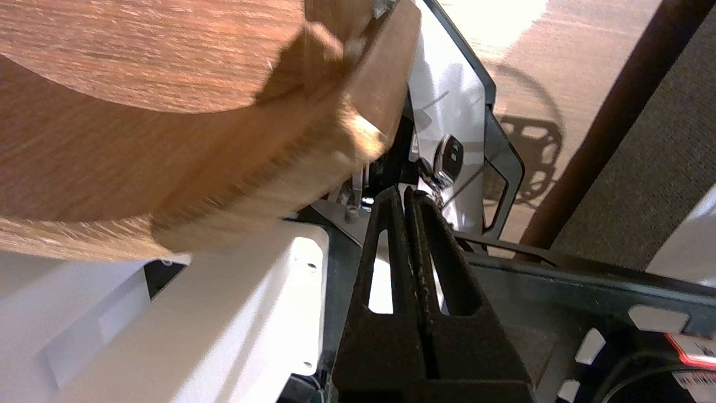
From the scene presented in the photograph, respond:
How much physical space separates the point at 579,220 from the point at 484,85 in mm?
345

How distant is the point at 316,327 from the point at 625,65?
25.30 inches

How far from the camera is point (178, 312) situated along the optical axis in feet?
0.581

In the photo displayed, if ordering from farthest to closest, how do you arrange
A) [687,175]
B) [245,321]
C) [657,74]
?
[657,74], [687,175], [245,321]

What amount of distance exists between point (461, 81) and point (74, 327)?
408 millimetres

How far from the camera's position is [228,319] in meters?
0.178

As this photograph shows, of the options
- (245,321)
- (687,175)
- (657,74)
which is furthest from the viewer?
(657,74)

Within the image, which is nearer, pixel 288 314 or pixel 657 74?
pixel 288 314

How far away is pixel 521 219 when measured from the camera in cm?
81.5

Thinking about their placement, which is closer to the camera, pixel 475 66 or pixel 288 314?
pixel 288 314

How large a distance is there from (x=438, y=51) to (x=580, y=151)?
471mm

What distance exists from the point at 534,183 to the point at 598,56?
262 millimetres

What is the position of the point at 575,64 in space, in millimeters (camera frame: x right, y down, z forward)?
(360, -233, 594)

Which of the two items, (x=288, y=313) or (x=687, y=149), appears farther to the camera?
(x=687, y=149)

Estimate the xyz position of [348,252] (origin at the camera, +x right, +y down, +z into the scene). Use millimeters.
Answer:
(-8, 35, 257)

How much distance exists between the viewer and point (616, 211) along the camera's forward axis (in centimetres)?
52.4

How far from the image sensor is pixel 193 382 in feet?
0.501

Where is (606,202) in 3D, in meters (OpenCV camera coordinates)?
(0.388, -0.002, 0.560)

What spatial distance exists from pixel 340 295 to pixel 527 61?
54.5cm

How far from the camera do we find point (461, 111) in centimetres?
41.2

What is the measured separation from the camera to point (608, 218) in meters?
0.539

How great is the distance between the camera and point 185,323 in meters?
0.173

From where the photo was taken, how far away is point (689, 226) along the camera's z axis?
0.387m
